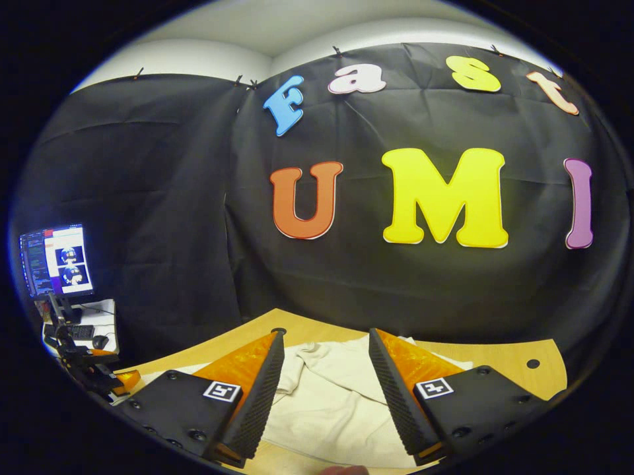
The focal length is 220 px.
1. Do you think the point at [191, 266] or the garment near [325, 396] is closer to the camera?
the garment near [325, 396]
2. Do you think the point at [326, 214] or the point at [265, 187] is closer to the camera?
the point at [326, 214]
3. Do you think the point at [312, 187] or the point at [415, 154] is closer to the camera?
the point at [415, 154]
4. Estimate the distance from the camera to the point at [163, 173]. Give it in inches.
29.5 inches
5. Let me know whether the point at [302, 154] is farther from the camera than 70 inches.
no
